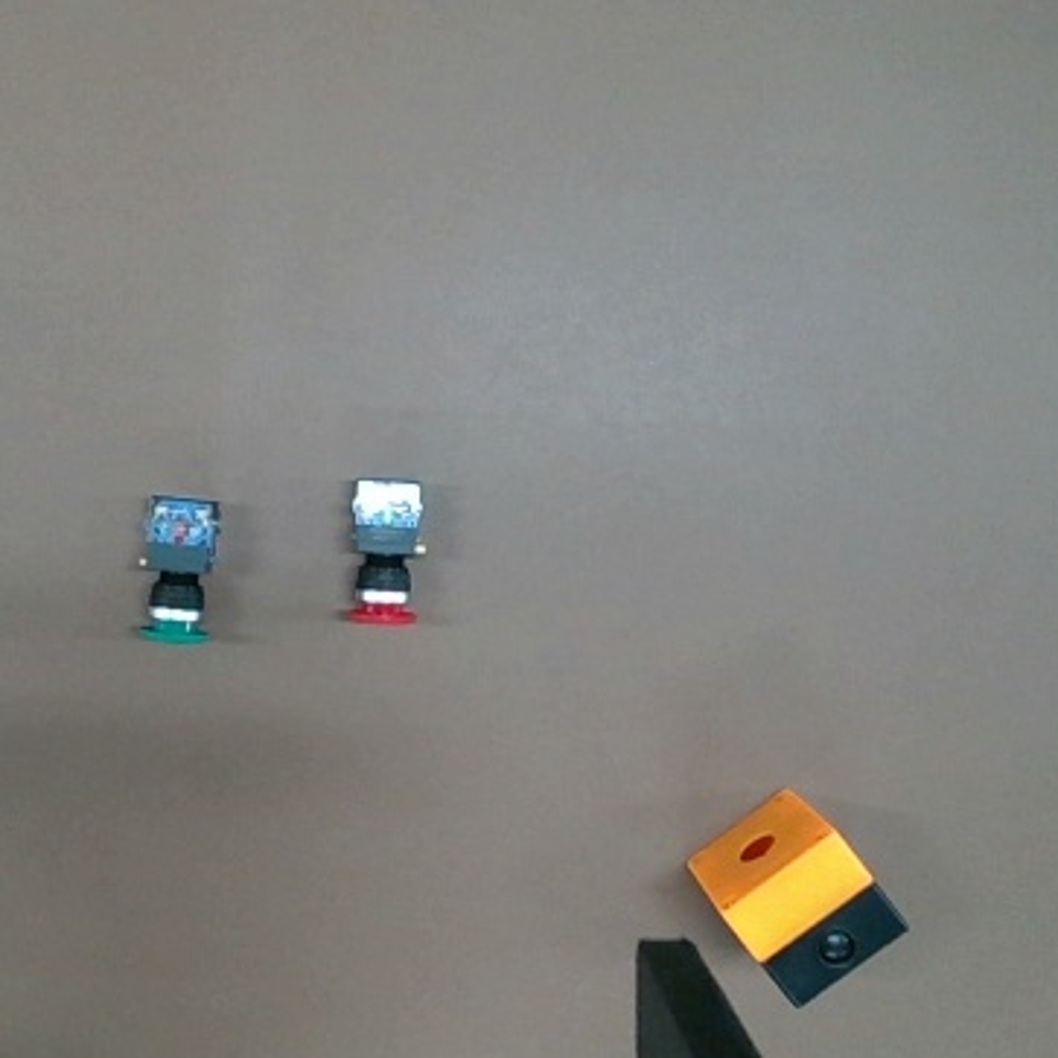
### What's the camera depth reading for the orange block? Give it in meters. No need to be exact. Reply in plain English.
It's 0.57 metres away.

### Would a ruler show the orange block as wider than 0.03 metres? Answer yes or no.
Yes.

